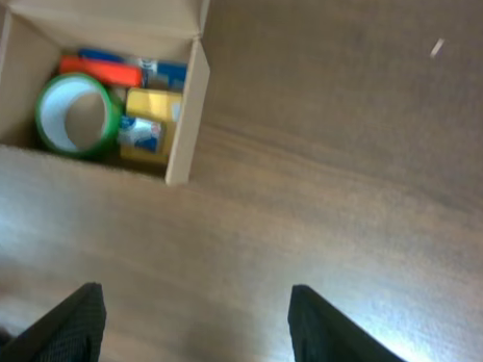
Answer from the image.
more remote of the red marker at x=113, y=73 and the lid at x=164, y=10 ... red marker
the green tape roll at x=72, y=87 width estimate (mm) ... 95
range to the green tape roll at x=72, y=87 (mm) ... 389
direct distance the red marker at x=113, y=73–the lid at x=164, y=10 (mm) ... 103
